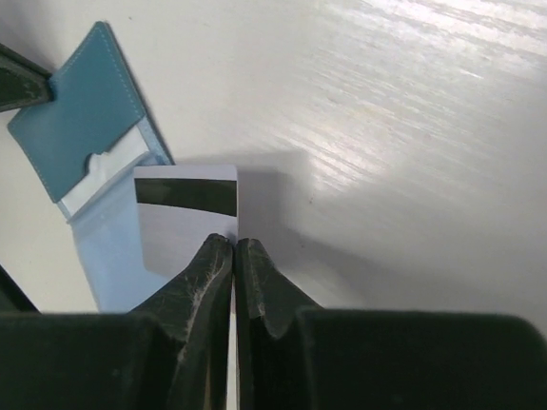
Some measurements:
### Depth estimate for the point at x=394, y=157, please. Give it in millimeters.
140 mm

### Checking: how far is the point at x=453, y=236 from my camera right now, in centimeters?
13.6 cm

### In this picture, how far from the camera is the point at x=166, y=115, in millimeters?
192 mm

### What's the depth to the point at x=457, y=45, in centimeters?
12.3 cm

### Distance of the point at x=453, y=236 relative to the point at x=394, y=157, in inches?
1.2 in

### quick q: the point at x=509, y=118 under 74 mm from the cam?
No

